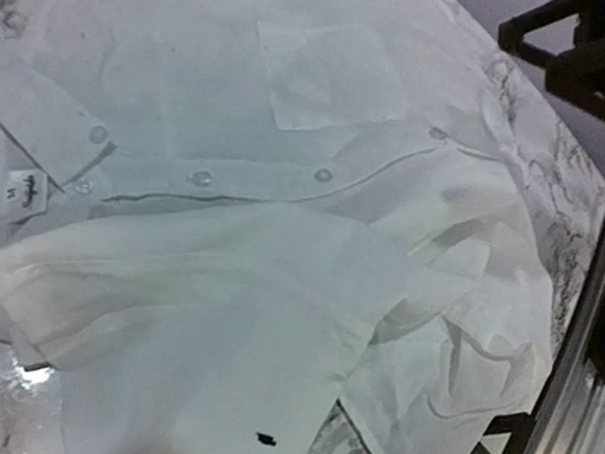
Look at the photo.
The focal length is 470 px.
Between the surface at (343, 254) and the surface at (299, 191), what's closest to the camera?
The surface at (343, 254), it seems.

Depth estimate for the surface at (173, 4), please.
0.338 meters, roughly.

Determine whether the surface at (179, 13) or the surface at (186, 389) is closer to the camera.
It's the surface at (186, 389).

In this picture, how far from the camera is the surface at (287, 379)?
Roughly 0.219 meters from the viewpoint.

Please tell me the depth of the surface at (180, 11) as seen from the camera.
The depth is 0.339 meters.

How long would a straight line from the surface at (173, 4) to the surface at (180, 11) be?
approx 0.009 meters

